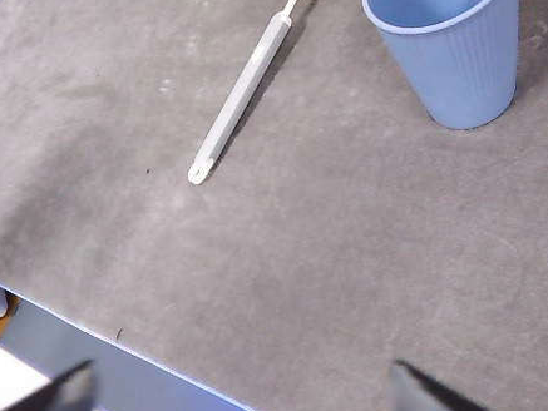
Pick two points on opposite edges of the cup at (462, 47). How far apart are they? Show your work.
Physical size ≈ 7.6 cm
Edges: (388, 47), (517, 47)
Apparent size = 517 - 388 = 129 px
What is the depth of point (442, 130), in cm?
38.5
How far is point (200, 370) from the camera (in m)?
0.406
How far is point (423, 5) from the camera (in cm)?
35.0
